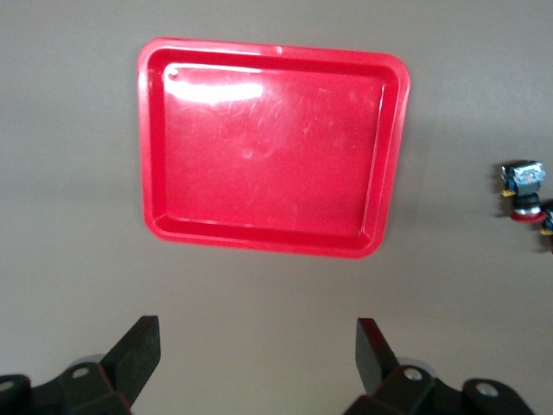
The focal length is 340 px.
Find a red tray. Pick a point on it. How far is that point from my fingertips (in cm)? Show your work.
Where the fingertips would meet: pixel (258, 337), depth ≈ 16.4 cm
Red tray: pixel (270, 143), depth ≈ 45.2 cm
Ahead = object depth − fingertip depth = 45.2 − 16.4 = 28.8 cm
Right of the fingertips ≈ -0.2 cm
Down from the fingertips ≈ -15.4 cm
Distance = √(ahead² + right² + down²) = √(28.8² + (-0.2)² + (-15.4)²) = 32.7 cm
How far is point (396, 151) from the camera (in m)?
0.423
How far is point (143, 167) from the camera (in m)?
0.444
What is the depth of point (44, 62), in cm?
43.3
